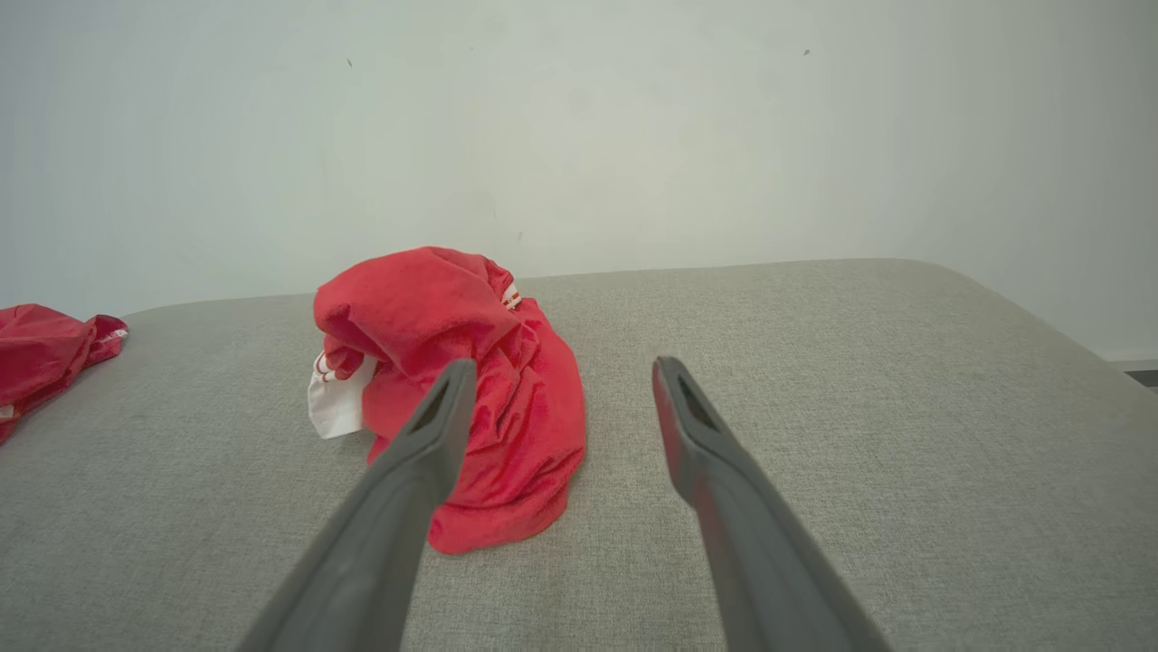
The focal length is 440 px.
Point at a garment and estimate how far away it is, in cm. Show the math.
Position in the image: (423, 309)
Edges: (337, 277), (565, 502)
Apparent size = √((565 - 337)² + (502 - 277)²) = 320 px
Physical size ≈ 15.1 cm
Distance = focal length · physical size / apparent size = 440 · 15.1 / 320 = 20.8 cm
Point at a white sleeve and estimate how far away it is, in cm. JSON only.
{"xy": [331, 395], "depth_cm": 24.2}
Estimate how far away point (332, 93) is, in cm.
58.4
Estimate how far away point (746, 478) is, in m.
0.08
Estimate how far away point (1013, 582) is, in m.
0.18
